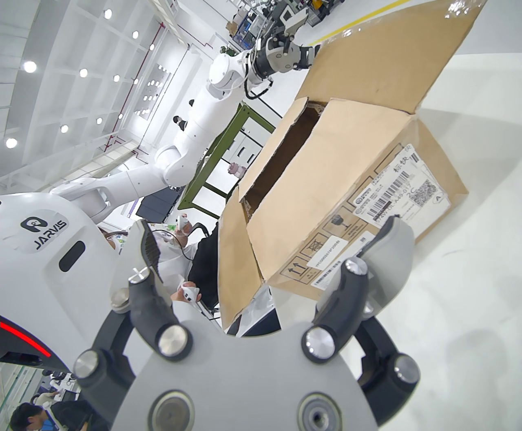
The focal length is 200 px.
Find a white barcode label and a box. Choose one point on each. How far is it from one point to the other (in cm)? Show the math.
White barcode label: pixel (406, 190), depth ≈ 19.7 cm
Box: pixel (350, 157), depth ≈ 20.0 cm
Difference in the image plane ≈ 7.0 cm
Depth difference = 20.0 - 19.7 = 0.3 cm
Distance = sqrt(difference in the image plane^2 + depth difference^2) = sqrt(7.0^2 + 0.3^2) = 7.0 cm
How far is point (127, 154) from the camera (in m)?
5.753
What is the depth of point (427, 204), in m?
0.210
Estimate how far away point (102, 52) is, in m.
4.182
